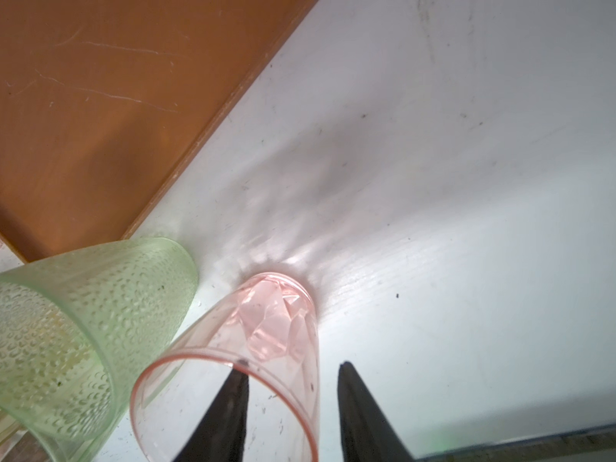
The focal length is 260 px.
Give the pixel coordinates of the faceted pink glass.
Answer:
(272, 320)

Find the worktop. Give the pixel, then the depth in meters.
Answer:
[446,201], 0.131 meters

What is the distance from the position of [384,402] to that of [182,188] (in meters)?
0.181

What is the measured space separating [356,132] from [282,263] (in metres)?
0.079

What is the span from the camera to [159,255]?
0.458 feet

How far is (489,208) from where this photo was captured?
5.08 inches

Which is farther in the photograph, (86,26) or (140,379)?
(86,26)

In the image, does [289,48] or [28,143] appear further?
[28,143]

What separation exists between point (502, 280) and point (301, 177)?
0.114 metres

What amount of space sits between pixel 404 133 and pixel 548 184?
0.220 feet

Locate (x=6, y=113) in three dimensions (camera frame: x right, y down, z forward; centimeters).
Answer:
(-18.7, -6.8, 14.9)

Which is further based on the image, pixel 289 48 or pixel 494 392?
pixel 494 392

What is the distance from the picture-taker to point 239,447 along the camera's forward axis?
81mm

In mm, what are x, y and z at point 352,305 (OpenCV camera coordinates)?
(26, 41, 156)

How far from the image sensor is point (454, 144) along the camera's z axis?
0.403ft

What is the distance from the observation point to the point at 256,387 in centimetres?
14.5

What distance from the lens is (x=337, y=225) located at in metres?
0.143

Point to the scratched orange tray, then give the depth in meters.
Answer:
(64, 101), 0.142 meters

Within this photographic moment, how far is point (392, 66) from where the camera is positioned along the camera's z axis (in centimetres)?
11.7

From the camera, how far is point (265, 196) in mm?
144
